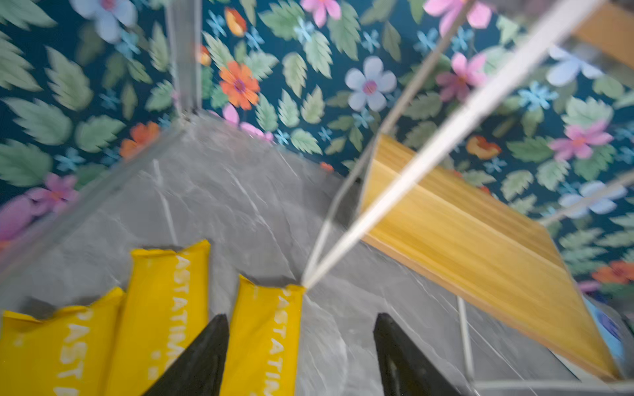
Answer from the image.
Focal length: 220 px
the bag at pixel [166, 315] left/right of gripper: Left.
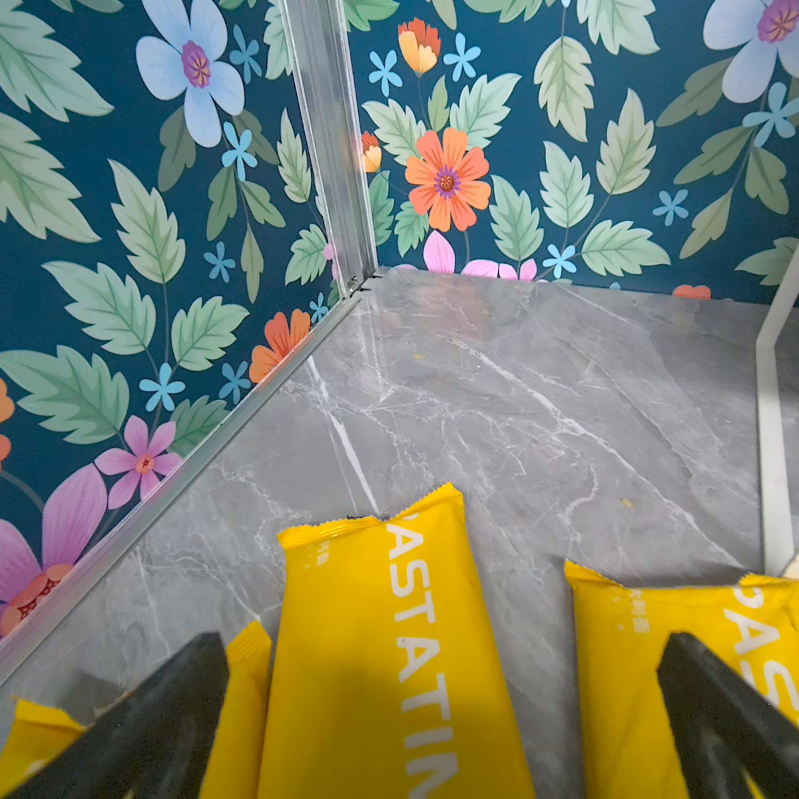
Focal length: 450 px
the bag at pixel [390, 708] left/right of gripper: Left.
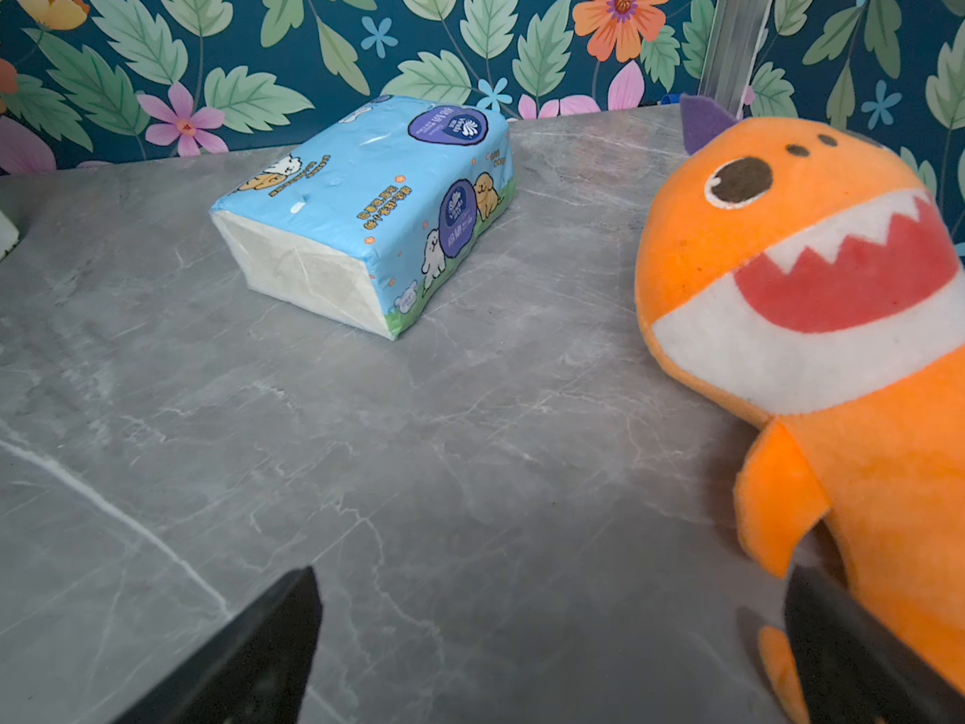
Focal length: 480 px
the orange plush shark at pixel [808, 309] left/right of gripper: Right.
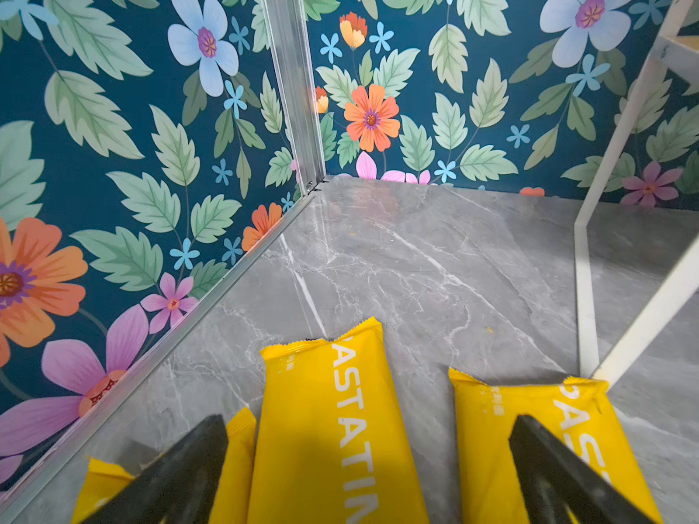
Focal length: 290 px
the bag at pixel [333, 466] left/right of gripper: Left.
